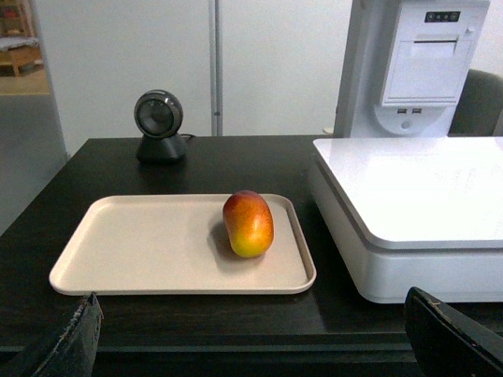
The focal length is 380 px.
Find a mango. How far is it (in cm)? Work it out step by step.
Position in the image: (249, 224)
Opposite edges: (226, 229), (272, 218)
Size in the image = √((272 − 226)² + (229 − 218)²) = 47 px
Physical size ≈ 5.8 cm
Distance from the camera = focal length × physical size / size in the image = 380 × 5.8 / 47 = 46.9 cm
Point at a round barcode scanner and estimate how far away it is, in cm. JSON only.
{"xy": [160, 126], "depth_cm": 71.7}
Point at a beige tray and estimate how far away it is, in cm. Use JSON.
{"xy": [152, 254], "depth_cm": 47.8}
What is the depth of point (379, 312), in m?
0.39
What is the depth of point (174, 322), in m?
0.39
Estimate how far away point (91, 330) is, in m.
0.10
